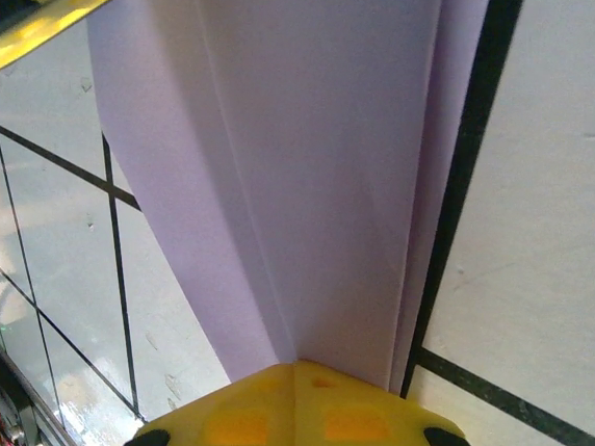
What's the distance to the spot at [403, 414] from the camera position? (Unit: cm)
6.6
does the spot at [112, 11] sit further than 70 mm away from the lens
Yes
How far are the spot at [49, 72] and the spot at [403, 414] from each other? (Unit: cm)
14.1
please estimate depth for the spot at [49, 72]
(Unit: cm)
13.0
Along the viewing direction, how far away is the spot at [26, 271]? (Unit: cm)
21.3
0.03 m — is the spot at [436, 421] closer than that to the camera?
No
